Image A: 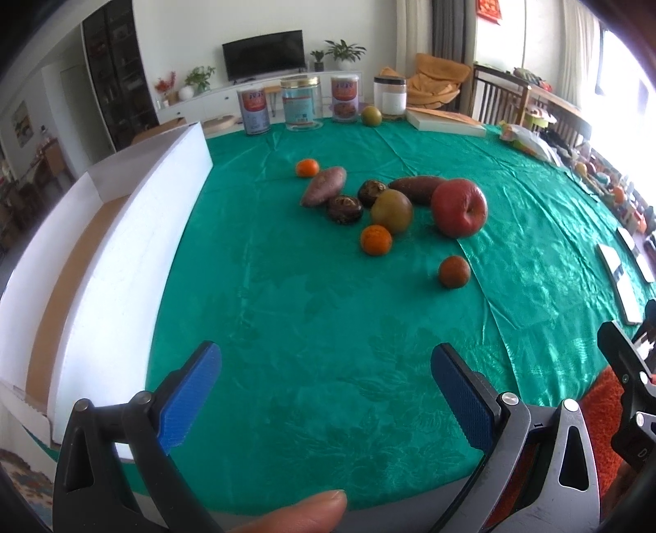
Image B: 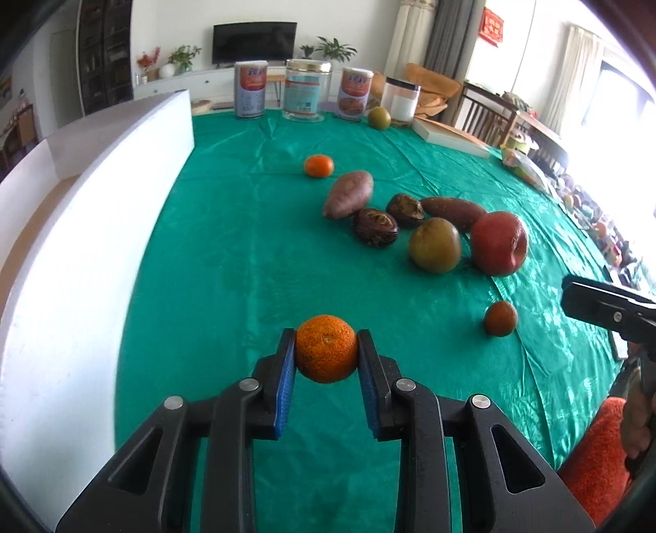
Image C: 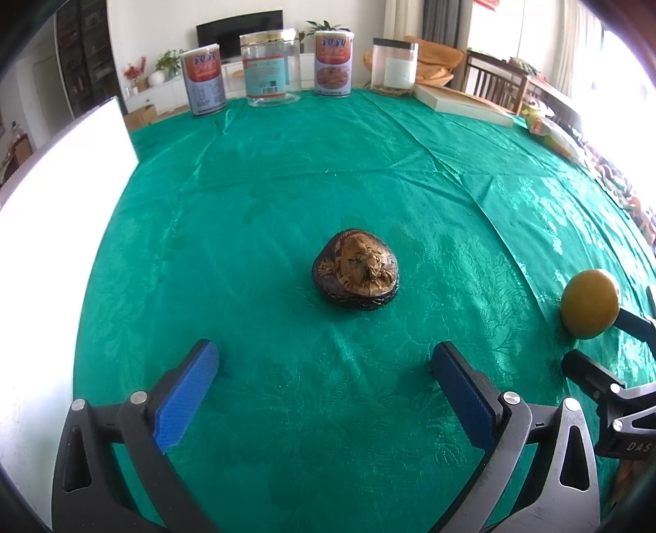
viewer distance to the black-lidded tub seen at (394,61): 314 mm
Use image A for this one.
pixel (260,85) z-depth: 442 mm
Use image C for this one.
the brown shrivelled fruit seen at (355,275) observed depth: 112 mm
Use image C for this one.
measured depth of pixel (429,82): 1257 mm
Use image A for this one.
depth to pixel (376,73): 2172 mm
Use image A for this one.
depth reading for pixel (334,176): 302 mm
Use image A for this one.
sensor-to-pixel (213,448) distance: 145 mm
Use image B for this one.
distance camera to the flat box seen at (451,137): 470 mm
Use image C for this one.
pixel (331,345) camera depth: 115 mm
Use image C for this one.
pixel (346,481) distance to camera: 77 mm
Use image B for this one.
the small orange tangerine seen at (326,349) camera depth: 111 mm
